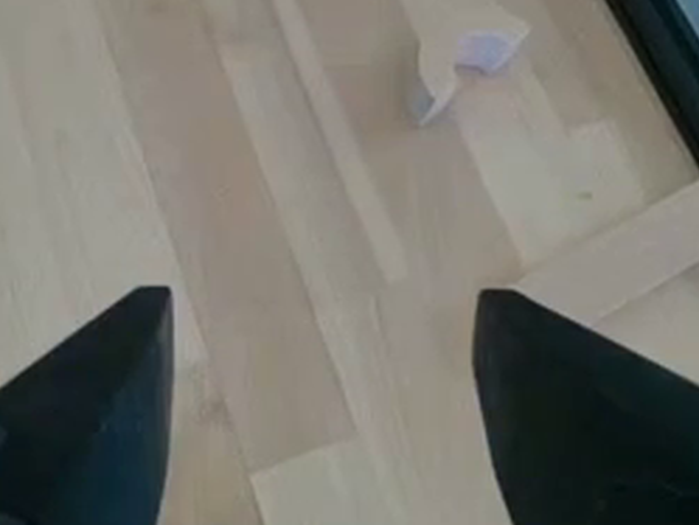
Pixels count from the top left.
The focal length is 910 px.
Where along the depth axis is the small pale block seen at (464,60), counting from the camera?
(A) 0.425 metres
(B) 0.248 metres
(A) 0.425 metres

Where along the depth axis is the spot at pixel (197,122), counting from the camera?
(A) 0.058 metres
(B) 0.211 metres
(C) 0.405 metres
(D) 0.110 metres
(C) 0.405 metres

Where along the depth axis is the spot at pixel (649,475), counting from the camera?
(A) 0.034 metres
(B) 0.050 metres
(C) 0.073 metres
(C) 0.073 metres

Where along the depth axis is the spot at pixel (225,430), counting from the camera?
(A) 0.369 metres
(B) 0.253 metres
(A) 0.369 metres

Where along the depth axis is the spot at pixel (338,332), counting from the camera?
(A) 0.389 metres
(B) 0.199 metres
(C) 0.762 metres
(A) 0.389 metres

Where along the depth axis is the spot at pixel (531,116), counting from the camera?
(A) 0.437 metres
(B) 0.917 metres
(A) 0.437 metres

